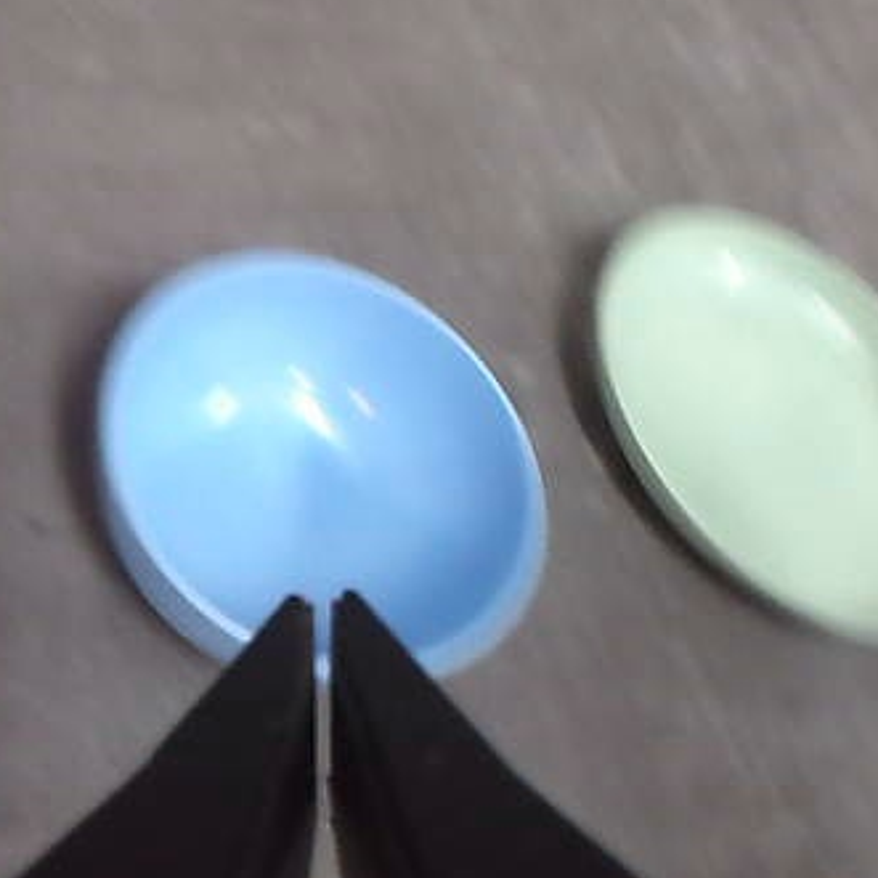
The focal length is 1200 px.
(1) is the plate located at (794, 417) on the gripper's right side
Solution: Yes
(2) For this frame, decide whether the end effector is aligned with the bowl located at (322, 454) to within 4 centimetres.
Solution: No
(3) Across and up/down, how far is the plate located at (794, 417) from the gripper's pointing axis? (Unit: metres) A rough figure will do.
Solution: Right by 0.20 metres, down by 0.14 metres
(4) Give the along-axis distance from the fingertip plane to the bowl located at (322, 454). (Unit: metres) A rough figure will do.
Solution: 0.26 metres
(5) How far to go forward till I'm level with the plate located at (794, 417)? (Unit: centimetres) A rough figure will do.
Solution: 37 centimetres
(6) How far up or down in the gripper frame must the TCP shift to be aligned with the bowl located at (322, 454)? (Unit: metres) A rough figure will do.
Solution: Down by 0.10 metres
